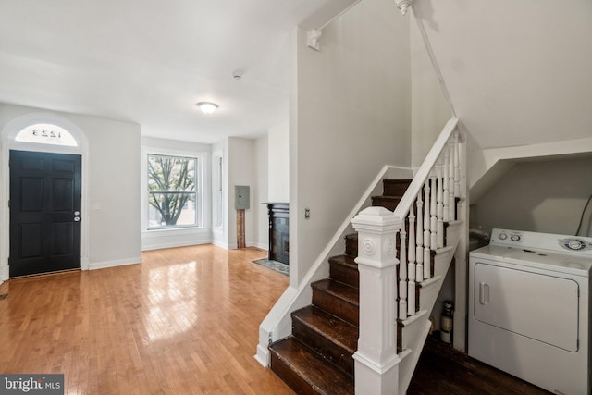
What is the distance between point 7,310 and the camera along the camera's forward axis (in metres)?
2.93

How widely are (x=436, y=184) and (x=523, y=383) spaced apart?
1.47m

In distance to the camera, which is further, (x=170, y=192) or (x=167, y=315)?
(x=170, y=192)

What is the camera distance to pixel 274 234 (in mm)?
5172

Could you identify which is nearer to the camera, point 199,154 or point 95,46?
point 95,46

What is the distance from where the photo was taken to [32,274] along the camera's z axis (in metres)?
4.14

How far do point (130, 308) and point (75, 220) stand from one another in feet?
8.15

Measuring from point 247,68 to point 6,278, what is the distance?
15.5 ft

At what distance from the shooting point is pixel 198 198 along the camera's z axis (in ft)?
22.2

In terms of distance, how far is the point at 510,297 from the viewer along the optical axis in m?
1.86

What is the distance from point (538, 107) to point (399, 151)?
4.64 ft

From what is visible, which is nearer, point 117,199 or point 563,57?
point 563,57

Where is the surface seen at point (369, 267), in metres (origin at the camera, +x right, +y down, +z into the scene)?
(0.38, 0.37, 1.37)

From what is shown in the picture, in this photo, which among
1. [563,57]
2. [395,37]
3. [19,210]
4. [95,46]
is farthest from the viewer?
[19,210]

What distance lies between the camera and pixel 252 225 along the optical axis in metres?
6.50

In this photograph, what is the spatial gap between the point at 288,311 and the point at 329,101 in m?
1.83

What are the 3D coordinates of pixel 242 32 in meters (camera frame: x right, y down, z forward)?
(-0.46, -1.43, 2.28)

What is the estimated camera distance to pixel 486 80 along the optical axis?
1801mm

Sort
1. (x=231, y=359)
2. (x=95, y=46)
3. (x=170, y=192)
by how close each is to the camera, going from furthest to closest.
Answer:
(x=170, y=192) > (x=95, y=46) > (x=231, y=359)

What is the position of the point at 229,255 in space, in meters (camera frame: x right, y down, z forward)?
(-1.38, 1.22, 5.48)

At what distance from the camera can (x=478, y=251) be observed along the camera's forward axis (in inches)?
84.0

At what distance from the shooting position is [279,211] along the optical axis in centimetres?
508

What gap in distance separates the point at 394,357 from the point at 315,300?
842 mm
